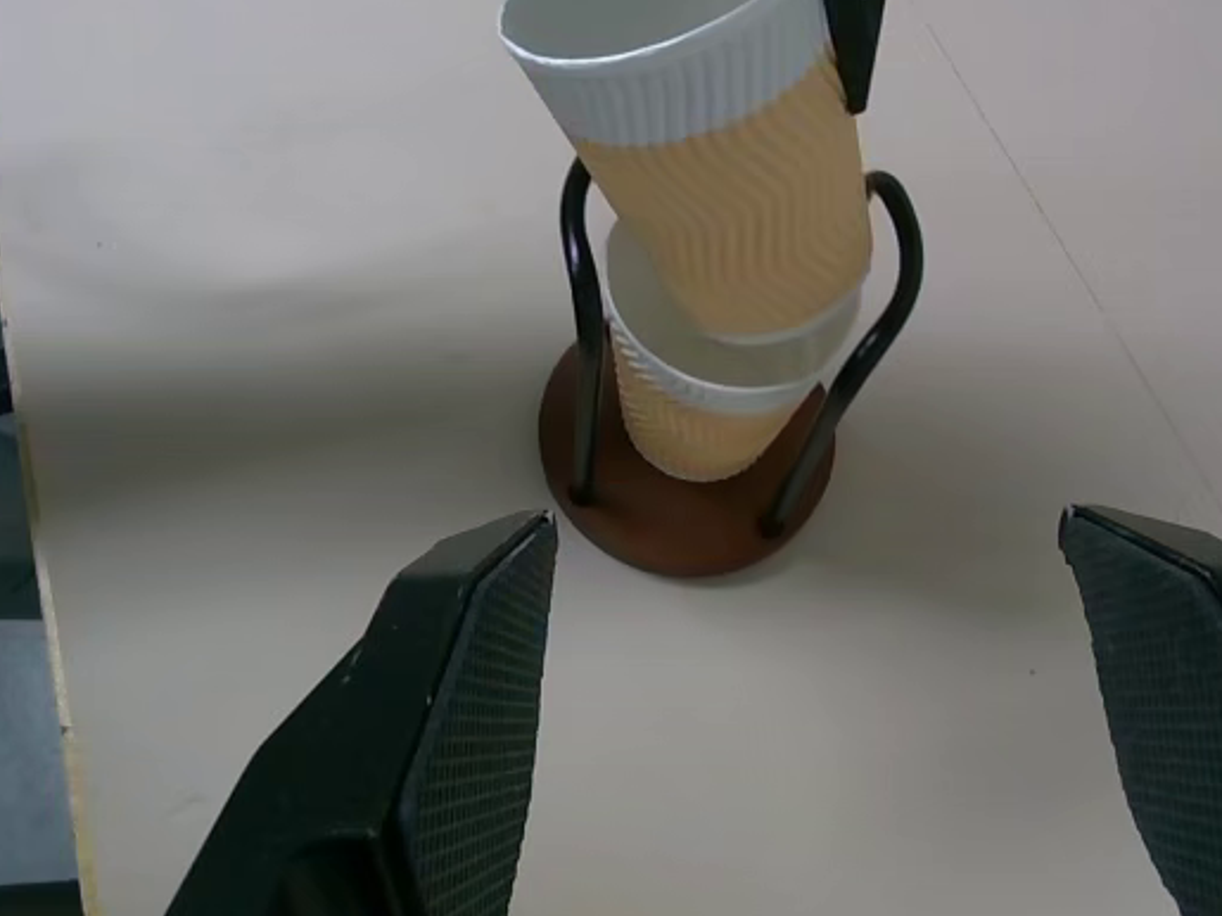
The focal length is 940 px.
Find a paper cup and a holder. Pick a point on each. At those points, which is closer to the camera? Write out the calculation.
Paper cup: at (689, 84), depth ≈ 15.3 cm
Holder: at (667, 525), depth ≈ 31.3 cm
Compare the depths: 15.3 < 31.3
Closer to the camera: paper cup
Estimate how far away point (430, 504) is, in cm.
31.3
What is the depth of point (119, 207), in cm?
33.6
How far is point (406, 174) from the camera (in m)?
0.358
